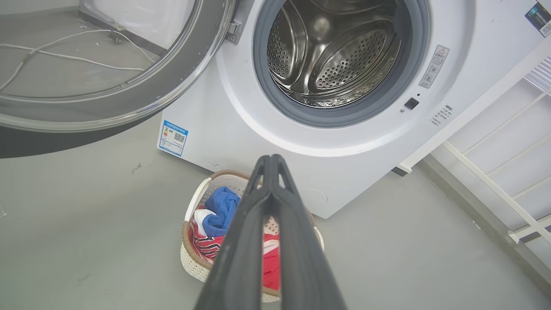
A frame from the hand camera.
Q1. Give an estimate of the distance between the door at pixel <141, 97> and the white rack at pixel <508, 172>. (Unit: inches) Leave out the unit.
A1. 86.9

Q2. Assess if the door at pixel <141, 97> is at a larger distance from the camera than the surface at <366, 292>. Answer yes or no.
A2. No

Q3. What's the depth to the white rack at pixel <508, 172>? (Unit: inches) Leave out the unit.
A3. 56.0

